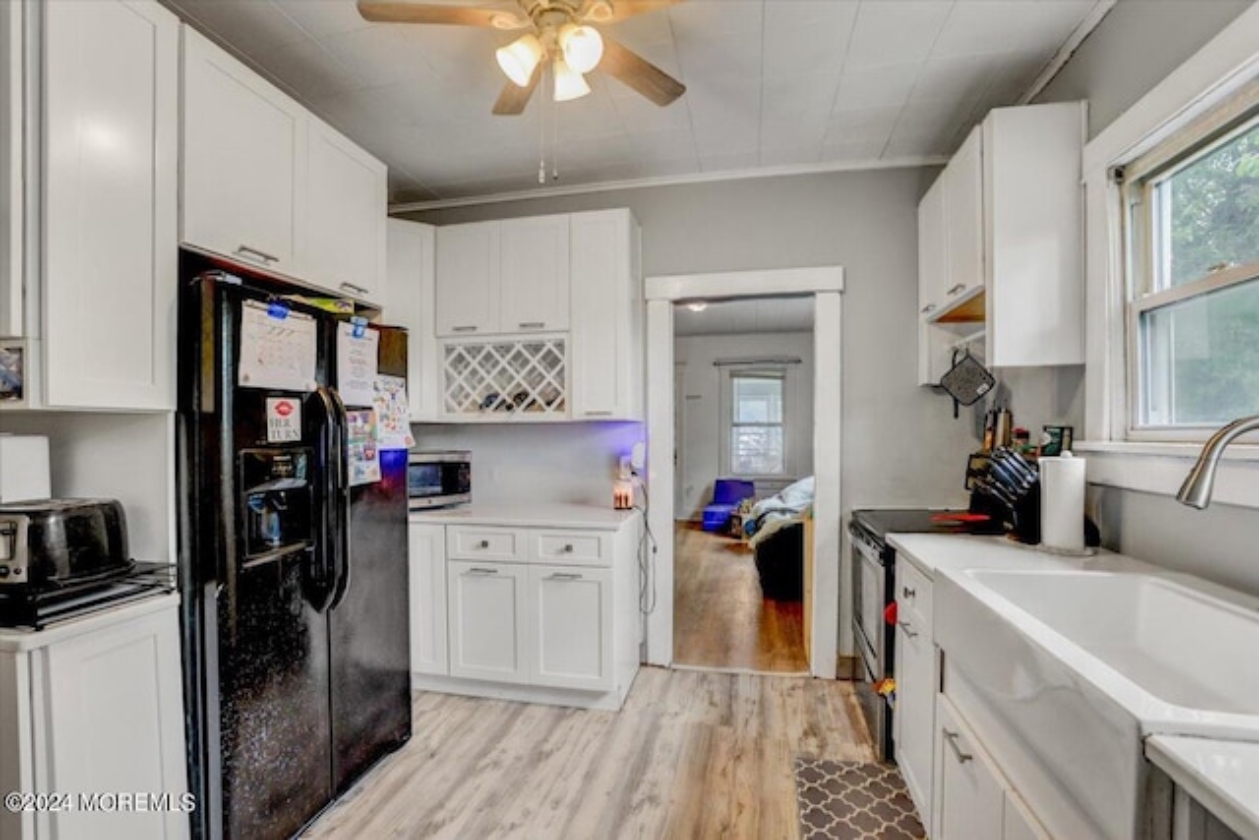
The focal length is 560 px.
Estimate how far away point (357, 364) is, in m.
1.910
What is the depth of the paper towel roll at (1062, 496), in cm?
168.7
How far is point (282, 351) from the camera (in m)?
1.591
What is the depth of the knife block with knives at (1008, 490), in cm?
188.2
